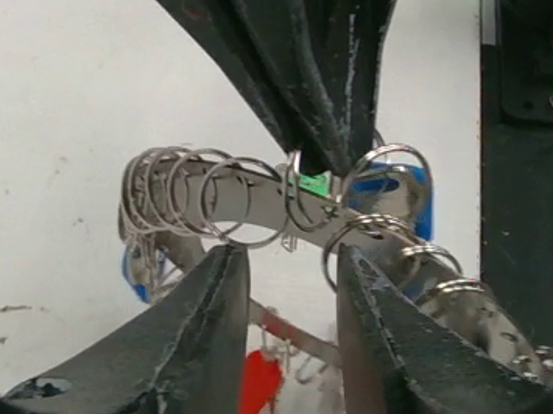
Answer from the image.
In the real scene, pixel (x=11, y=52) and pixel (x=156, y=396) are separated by 42.5 centimeters, point to point.
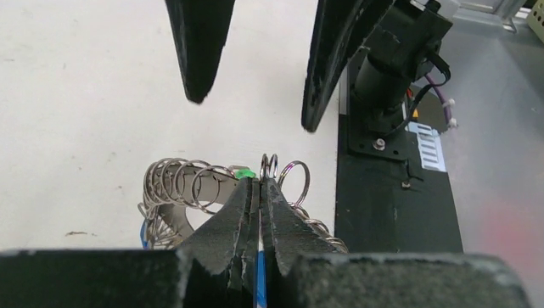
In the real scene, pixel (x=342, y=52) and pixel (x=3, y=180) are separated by 36.0 centimeters, point to point.
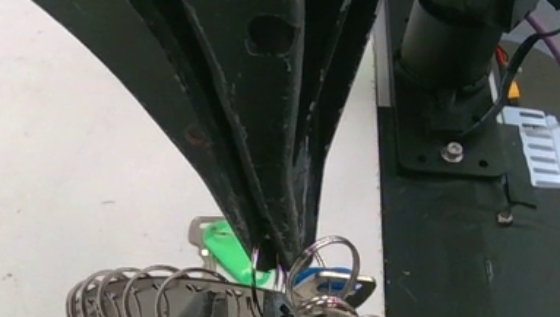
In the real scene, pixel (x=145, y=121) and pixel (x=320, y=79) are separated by 30.7 centimeters, point to point.
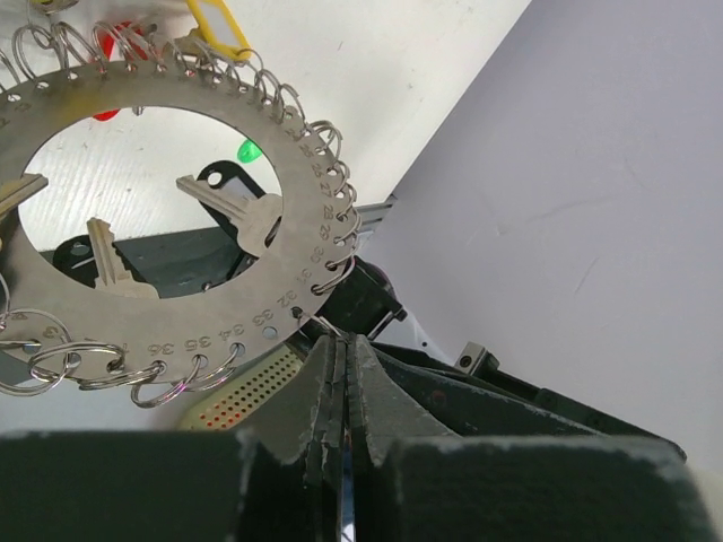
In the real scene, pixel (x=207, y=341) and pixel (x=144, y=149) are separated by 18.3 centimeters, point to point.
